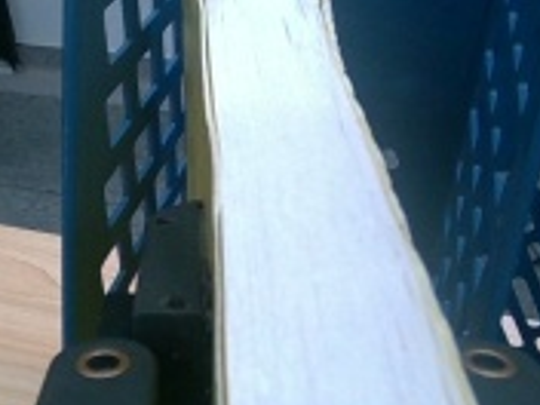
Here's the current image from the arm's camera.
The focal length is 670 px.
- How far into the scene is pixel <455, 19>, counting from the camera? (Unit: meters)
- Its depth is about 0.206 m.
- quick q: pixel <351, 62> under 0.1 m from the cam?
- No
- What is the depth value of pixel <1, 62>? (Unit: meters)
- It's roughly 1.930 m from the lens.
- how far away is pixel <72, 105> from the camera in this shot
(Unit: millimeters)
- 128 mm from the camera.
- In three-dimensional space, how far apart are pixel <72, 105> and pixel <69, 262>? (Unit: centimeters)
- Looks like 3.3 cm.
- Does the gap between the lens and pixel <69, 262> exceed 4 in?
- Yes
